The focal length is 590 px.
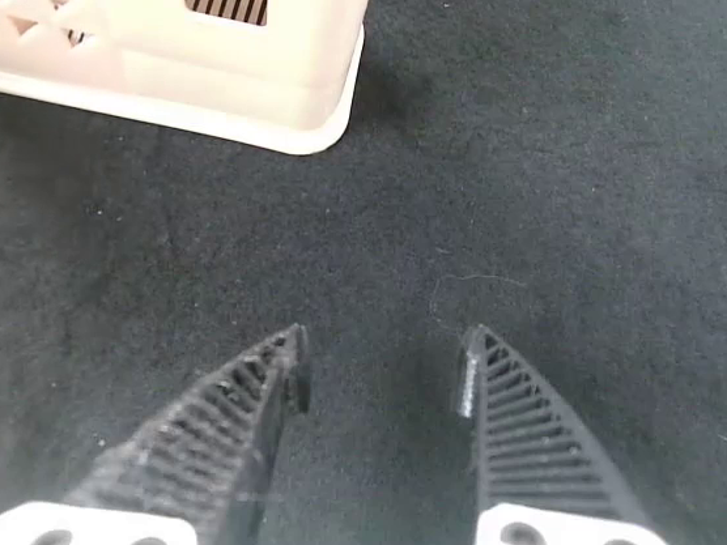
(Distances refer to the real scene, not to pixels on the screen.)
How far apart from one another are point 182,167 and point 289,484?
4.18 inches

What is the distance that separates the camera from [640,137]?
22.6cm

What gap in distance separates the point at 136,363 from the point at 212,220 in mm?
50

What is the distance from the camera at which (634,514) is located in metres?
0.09

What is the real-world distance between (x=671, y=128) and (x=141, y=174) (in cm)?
19.5

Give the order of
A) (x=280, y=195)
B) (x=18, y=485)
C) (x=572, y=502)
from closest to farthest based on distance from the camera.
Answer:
(x=572, y=502), (x=18, y=485), (x=280, y=195)

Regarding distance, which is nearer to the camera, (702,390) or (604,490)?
(604,490)

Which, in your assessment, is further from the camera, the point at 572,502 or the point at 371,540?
the point at 371,540

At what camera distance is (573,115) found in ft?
0.74

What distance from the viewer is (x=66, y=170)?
190 millimetres

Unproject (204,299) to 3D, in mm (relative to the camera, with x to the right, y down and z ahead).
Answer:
(-49, 9, 184)

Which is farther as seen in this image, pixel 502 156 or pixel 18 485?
pixel 502 156

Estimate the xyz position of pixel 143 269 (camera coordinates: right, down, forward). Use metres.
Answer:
(-0.069, -0.001, 0.184)

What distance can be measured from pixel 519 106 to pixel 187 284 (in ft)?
0.45

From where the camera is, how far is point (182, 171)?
0.20m

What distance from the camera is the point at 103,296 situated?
0.18 meters

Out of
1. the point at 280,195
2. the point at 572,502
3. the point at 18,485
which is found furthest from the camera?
the point at 280,195

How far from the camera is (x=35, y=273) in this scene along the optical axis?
0.587 ft

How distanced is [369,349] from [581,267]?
0.08m

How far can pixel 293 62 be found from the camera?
0.16 meters

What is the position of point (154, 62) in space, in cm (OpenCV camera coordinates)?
(-6.2, -6.3, 17.3)

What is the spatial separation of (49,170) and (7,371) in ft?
0.21

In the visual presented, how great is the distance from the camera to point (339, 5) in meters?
0.15
